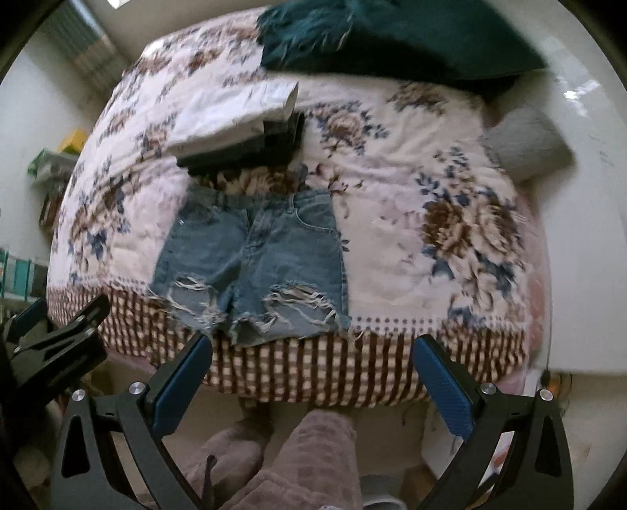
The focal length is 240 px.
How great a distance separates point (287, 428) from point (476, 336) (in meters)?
0.790

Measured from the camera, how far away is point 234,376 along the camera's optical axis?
418 millimetres

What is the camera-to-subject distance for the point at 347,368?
1.366 feet

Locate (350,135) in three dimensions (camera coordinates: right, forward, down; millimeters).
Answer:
(93, 516, -319)

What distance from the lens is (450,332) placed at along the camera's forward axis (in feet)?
1.375

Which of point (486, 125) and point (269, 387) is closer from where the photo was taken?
point (269, 387)

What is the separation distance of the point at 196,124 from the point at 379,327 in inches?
21.56

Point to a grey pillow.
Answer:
(525, 145)

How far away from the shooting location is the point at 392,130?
0.517m

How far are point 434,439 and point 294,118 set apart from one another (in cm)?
119.6

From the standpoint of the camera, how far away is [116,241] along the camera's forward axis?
48.7 centimetres

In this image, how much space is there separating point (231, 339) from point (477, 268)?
535 mm

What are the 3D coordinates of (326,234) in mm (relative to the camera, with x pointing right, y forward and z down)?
(29, 462, -65)

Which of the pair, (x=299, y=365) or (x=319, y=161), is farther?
(x=319, y=161)

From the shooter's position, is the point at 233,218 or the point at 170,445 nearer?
the point at 233,218

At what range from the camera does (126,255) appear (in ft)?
1.564

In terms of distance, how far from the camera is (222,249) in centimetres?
46.1

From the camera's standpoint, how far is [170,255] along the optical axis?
46.5cm
